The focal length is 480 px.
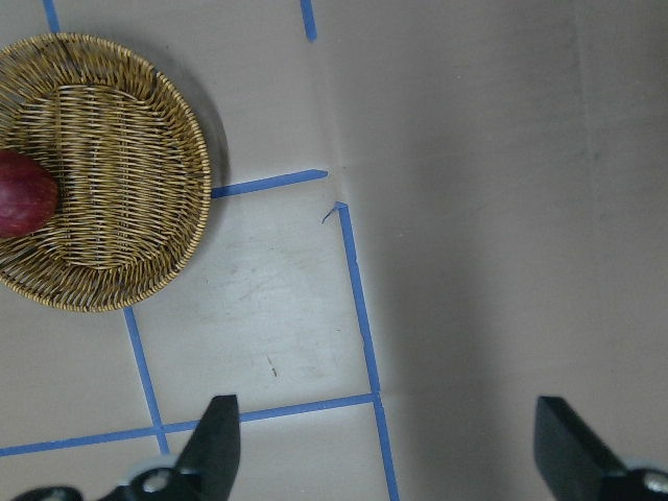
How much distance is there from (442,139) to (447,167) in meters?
0.027

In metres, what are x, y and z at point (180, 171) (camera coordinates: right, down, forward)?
(-0.150, -0.074, 0.457)

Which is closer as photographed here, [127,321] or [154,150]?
[154,150]

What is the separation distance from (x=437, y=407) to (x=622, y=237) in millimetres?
246

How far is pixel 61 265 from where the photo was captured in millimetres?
477

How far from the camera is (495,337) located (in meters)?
0.482

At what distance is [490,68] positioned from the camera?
44.2cm

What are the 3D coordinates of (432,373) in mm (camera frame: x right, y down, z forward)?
(95, 125, 490)

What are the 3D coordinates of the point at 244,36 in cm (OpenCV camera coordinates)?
(-8.6, -19.7, 44.4)

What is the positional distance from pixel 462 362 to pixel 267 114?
1.018 feet

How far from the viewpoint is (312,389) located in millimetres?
496

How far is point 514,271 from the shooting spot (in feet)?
1.545

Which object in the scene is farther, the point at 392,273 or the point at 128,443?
the point at 128,443

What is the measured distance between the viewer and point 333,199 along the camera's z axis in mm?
466

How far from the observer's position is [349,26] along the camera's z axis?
0.441m

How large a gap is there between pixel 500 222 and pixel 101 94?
39.5 centimetres

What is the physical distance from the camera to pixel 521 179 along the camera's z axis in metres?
0.457

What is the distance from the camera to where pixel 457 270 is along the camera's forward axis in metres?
0.472

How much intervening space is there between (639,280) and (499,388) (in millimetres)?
172

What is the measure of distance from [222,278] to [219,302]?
0.025 m

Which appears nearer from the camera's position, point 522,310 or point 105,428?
point 522,310
